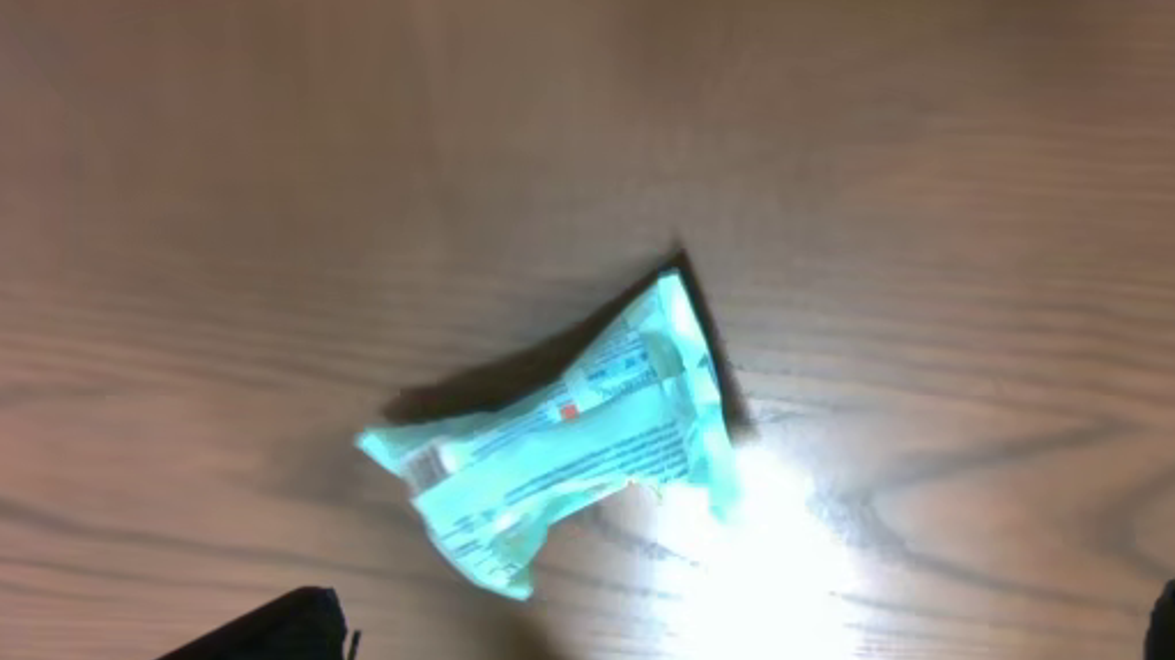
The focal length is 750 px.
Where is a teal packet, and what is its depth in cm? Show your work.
Pixel: (507, 467)
Edges: (431, 536), (722, 377)
Size in the image = sqrt((722 - 431)^2 + (536 - 377)^2) = 332 px
Physical size: about 11.0 cm
Depth = focal length * physical size / size in the image = 750 * 11.0 / 332 = 24.8 cm
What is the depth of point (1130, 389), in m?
0.265
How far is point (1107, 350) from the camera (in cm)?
26.2
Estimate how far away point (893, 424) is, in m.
0.272
